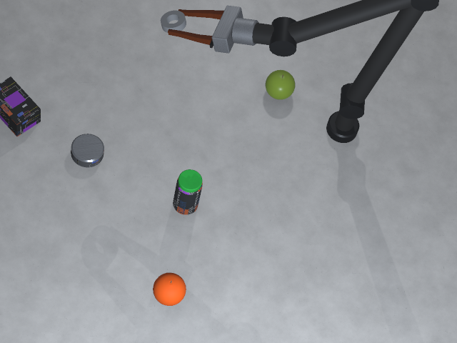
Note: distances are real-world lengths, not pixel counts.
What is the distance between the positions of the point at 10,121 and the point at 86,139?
7.84 inches

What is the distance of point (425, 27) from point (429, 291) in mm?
825

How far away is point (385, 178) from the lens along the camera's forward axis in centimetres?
364.7

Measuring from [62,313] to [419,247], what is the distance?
3.059ft

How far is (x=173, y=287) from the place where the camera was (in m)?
3.334

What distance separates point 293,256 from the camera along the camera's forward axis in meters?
3.499

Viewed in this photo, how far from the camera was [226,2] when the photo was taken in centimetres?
386.6

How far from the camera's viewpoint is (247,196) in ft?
11.708

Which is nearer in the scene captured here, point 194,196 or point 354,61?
point 194,196

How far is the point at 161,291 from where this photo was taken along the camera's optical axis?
333.6cm

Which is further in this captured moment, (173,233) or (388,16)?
(388,16)

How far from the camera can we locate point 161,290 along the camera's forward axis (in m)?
3.336

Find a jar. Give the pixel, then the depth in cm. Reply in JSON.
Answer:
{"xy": [188, 192], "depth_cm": 341.8}

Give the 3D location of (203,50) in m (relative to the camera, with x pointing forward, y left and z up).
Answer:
(3.776, 0.069, 0.332)

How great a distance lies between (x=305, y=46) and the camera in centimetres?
382.6

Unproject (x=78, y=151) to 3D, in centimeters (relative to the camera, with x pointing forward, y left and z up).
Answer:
(353.2, 38.3, 5.2)

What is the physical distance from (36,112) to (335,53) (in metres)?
0.858

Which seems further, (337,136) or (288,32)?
(337,136)
